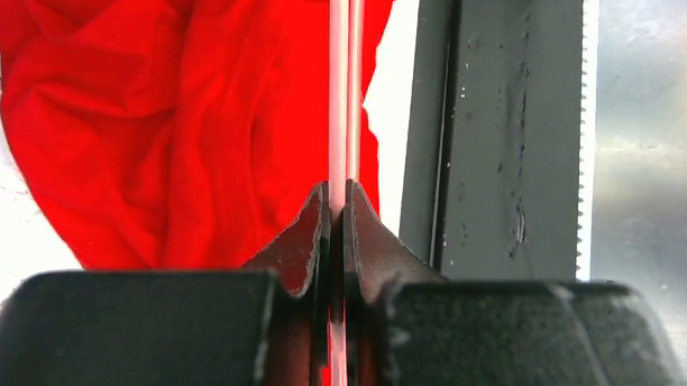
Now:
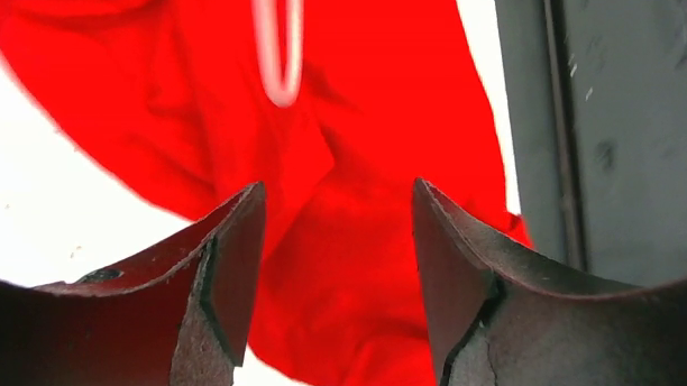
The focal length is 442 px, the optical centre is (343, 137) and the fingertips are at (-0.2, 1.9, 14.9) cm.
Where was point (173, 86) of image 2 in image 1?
[151, 186]
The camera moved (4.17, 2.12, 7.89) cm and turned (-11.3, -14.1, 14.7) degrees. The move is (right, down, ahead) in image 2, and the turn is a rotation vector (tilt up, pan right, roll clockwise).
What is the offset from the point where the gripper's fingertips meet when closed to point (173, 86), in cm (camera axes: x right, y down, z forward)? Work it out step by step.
In image 1: (151, 186)
Lens distortion: small
With the camera's turn undone = (151, 186) rotated by (11.3, 14.1, -14.7) degrees = (277, 129)
Parallax in x = 277 − 173 = 104 px
Pixels from centre = 277 − 343 = -66 px
Depth = (focal length × move right − pixels from centre × move ahead) ÷ parallax = (442 × 4.17 − (-66) × 7.89) ÷ 104 = (1843.14 − (-520.74)) ÷ 104 = 2363.88 ÷ 104 = 22.7 cm
Right of the camera = (x − centre x) × depth ÷ focal length = (173 − 343) × 22.7 ÷ 442 = -8.7 cm
Down from the camera = (y − centre y) × depth ÷ focal length = (86 − 137) × 22.7 ÷ 442 = -2.6 cm
From the fingertips = (right, down, depth) − fingertips = (-8.7, -2.6, 22.7) − (-0.2, 1.9, 14.9) = (-8.5, -4.5, 7.8) cm
Would closing now pinch that exact spot? no
